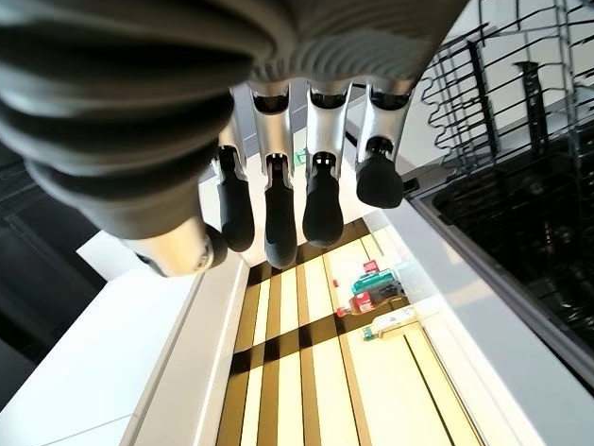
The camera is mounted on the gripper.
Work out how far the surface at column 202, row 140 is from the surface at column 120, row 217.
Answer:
24 millimetres
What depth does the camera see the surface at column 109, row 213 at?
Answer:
60 millimetres
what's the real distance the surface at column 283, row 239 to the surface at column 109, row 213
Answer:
85 millimetres
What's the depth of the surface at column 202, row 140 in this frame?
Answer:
62 millimetres
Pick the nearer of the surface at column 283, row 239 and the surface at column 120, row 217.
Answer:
The surface at column 120, row 217
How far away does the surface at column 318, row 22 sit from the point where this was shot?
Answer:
66 millimetres
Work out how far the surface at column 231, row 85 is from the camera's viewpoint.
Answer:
65 millimetres
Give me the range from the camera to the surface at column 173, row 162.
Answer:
62 millimetres
